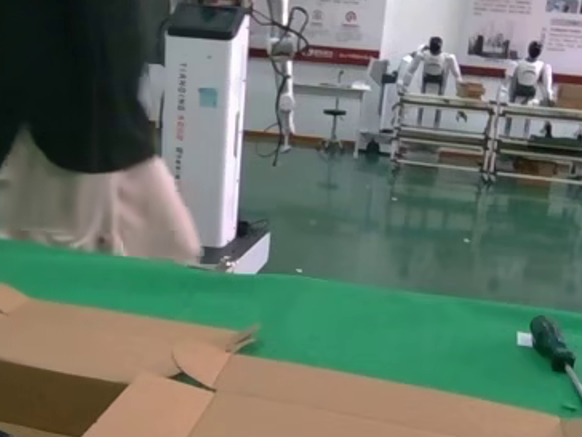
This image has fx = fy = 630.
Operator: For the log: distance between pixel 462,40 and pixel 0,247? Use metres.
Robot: I get 6.35 m.
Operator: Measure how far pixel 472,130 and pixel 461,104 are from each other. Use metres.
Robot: Roughly 0.30 m in a straight line.
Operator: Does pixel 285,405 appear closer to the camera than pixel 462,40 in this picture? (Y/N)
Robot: Y
